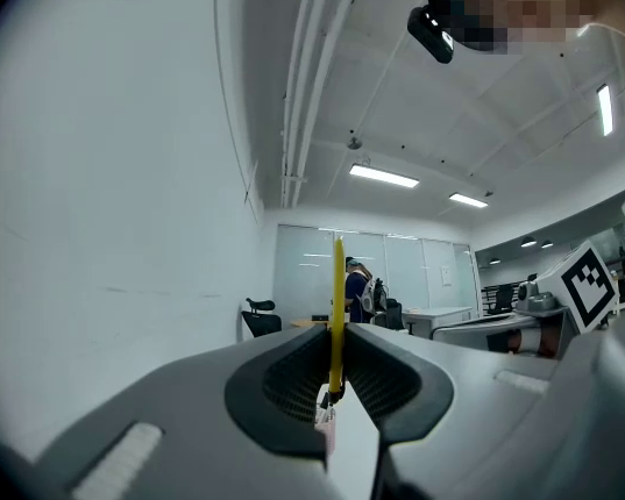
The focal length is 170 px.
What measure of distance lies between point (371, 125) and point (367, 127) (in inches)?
3.35

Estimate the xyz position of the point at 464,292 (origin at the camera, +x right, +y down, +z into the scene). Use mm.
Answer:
(3803, 1138, 3436)

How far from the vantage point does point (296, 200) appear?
293.0 cm

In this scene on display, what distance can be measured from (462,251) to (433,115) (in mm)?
3561

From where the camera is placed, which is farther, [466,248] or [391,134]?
[466,248]

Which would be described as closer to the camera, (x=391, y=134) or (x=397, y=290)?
(x=391, y=134)

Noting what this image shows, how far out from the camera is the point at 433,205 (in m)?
3.832

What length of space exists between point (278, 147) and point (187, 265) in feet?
8.116

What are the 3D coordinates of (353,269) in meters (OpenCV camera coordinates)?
(0.491, 0.236, 2.080)

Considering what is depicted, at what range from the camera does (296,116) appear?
4.640ft

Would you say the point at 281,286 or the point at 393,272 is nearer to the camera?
the point at 281,286

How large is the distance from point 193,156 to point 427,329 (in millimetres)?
4250

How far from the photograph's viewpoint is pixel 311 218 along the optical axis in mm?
3208

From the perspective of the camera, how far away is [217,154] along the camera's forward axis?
92.6cm

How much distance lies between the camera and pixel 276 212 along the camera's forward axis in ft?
10.227

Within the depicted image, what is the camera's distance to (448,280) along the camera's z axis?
11.204ft

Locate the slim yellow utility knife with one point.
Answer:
(338,286)

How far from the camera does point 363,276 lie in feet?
6.461
